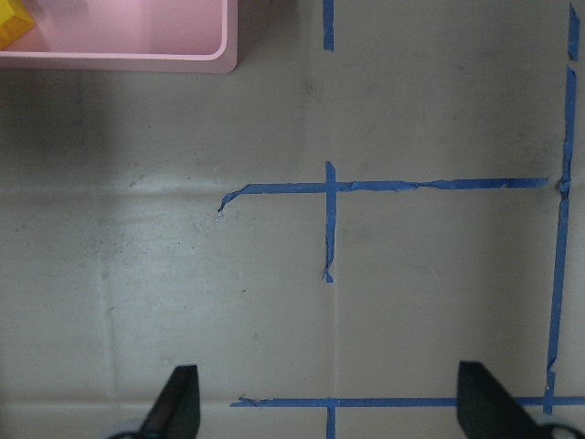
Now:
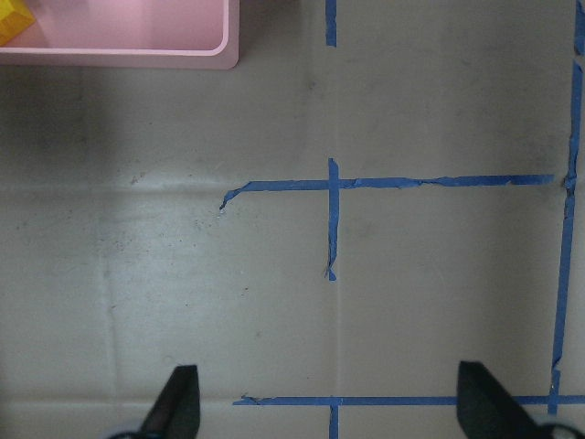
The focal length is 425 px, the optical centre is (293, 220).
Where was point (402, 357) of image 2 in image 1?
[399, 358]
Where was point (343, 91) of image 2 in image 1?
[340, 94]
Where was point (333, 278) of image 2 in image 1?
[330, 280]
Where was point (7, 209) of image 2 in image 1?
[6, 212]
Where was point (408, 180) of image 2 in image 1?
[404, 183]
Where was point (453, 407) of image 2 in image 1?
[453, 408]
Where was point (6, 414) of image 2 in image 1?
[5, 416]
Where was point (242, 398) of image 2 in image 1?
[240, 399]
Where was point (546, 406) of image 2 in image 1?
[541, 407]
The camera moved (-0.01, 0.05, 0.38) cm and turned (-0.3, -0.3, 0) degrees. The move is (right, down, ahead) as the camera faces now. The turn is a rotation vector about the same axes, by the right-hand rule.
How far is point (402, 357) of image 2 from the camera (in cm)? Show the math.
Same point in image 1: (399, 358)
Lens distortion: small
With the camera's turn undone = (399, 358) rotated by (0.3, 0.3, 0) degrees = (401, 356)
Shift in x = 401 - 402 = -1 px, too small to triangulate
Depth ~ 45.8 cm
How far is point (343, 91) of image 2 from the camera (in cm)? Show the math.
Same point in image 1: (340, 94)
Lens distortion: small
With the camera's turn undone = (340, 94) rotated by (0.3, 0.3, 0) degrees = (342, 91)
Shift in x = 342 - 343 = -1 px, too small to triangulate
Depth ~ 41.7 cm
